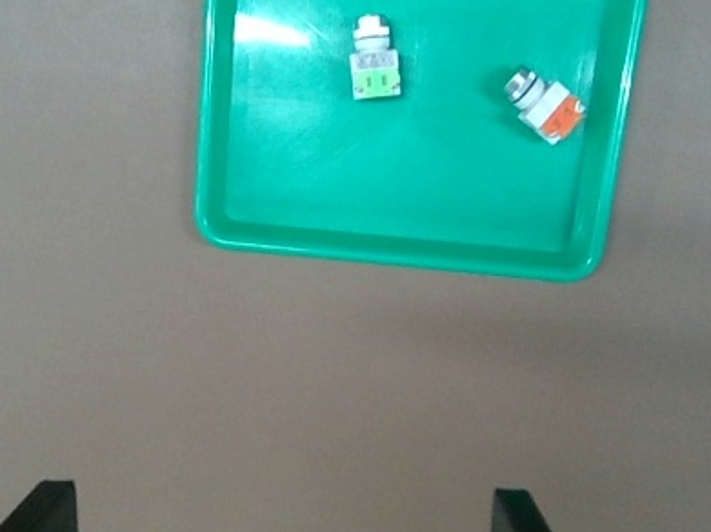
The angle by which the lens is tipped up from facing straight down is 13 deg.
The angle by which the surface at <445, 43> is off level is 0 deg.
